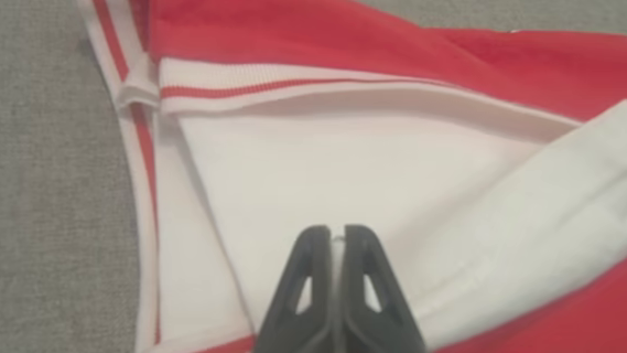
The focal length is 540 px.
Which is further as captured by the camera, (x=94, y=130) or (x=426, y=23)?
(x=426, y=23)

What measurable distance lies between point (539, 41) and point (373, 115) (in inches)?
3.86

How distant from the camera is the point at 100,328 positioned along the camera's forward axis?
12.9cm

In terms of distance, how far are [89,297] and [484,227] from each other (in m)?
0.10

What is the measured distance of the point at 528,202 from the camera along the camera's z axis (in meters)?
0.13

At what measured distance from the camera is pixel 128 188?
0.500ft

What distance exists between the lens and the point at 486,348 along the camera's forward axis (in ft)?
0.45

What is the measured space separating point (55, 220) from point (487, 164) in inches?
4.85

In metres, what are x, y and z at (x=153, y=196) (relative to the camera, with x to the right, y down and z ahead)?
(-0.042, 0.006, 0.149)

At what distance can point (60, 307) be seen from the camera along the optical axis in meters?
0.13

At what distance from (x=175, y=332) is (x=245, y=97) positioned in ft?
0.21

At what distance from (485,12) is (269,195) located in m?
0.17

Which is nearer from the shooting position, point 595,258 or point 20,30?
point 595,258

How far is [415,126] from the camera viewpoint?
167 millimetres

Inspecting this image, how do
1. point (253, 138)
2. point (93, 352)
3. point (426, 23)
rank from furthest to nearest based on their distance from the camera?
point (426, 23)
point (253, 138)
point (93, 352)

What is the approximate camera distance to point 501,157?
0.552 feet

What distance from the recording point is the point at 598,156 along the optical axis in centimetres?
13.8

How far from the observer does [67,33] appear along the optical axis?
0.598ft

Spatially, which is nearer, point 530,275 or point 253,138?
point 530,275

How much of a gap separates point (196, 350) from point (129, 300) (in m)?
0.03

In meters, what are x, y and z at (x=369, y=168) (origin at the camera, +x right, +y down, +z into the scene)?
(0.017, -0.002, 0.156)

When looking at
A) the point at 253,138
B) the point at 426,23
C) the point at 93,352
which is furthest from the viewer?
the point at 426,23

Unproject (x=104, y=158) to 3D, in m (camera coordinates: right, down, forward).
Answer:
(-0.058, -0.005, 0.156)
